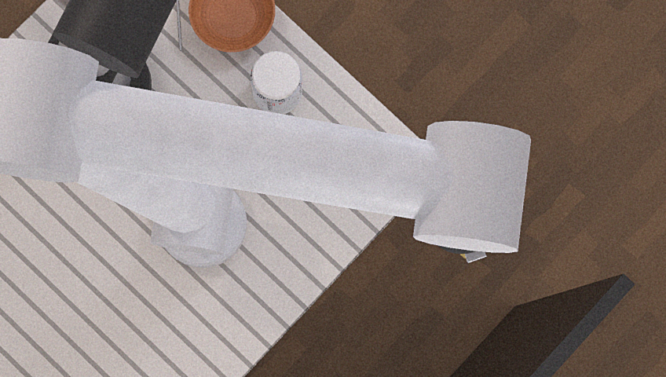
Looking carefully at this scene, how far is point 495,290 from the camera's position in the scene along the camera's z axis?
2.479 m

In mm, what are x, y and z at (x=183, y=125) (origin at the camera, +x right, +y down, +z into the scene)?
(-128, -54, 1103)

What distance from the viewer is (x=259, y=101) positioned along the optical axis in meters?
1.821

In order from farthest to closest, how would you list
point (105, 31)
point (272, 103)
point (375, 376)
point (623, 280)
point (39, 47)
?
point (375, 376) > point (272, 103) > point (623, 280) > point (105, 31) > point (39, 47)

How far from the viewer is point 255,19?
189.1 centimetres

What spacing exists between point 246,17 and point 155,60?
147 mm

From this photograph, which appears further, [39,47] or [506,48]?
[506,48]

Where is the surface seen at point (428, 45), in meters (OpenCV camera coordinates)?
(0.189, -0.282, 2.543)

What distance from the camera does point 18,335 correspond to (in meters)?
1.821

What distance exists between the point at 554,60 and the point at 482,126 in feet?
4.739

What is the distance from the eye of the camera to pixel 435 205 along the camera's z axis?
1.151 meters

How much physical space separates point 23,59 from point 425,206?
371 mm

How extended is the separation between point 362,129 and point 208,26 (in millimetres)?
781

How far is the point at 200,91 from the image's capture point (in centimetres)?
187.8

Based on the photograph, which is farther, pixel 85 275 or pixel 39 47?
pixel 85 275

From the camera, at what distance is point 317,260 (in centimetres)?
184.7

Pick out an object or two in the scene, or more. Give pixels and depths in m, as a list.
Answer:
- jar (276, 82): 1.768 m

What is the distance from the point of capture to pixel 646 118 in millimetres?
2534
